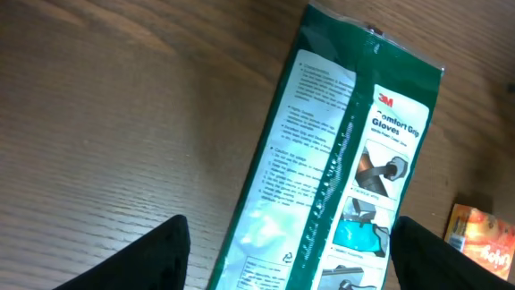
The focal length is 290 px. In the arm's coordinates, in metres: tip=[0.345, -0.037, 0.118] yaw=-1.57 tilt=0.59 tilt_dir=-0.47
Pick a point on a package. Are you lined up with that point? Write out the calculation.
Package: at (307, 242)
Going straight down, the gripper lands at: (236, 183)
Error right in the picture ≈ 0.053 m
Error up in the picture ≈ -0.044 m
Picture right, in the arm's axes = (cos(yaw), sin(yaw)) = (cos(-1.57), sin(-1.57)) = (0.001, -1.000)
Picture up, in the arm's axes = (-sin(yaw), cos(yaw)) = (1.000, 0.001)
Move = error right × picture right + error up × picture up = 0.053 × (0.001, -1.000) + (-0.044) × (1.000, 0.001) = (-0.044, -0.053) m
Target = tip + move = (0.345, -0.037) + (-0.044, -0.053) = (0.301, -0.090) m
Length of the move = √((-0.044)² + (-0.053)²) = 0.069 m
Lined up (within 0.02 m)? 0.069 ≥ 0.02, so no
